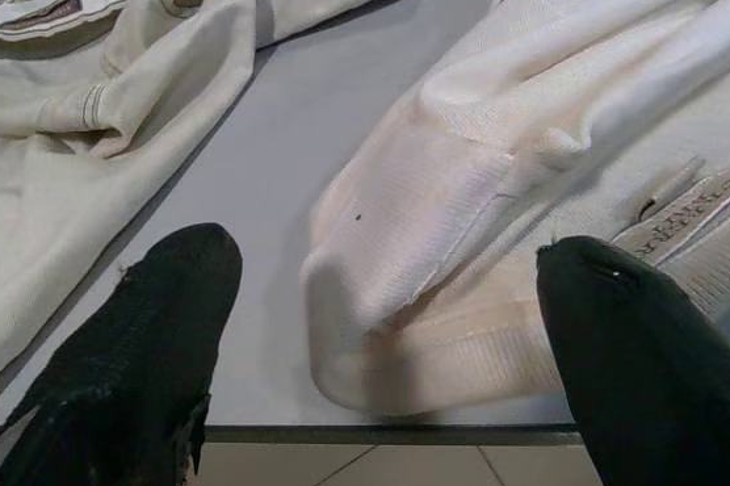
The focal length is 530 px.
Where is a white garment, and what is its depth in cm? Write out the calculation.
Position in the image: (612, 72)
Opposite edges: (436, 65), (630, 223)
Apparent size = sqrt((630 - 436)^2 + (223 - 65)^2) = 250 px
Actual size ≈ 6.4 cm
Distance = focal length * actual size / apparent size = 530 * 6.4 / 250 = 13.6 cm
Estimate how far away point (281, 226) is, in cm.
23.2
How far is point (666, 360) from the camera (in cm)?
6.5
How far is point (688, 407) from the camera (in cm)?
6.1
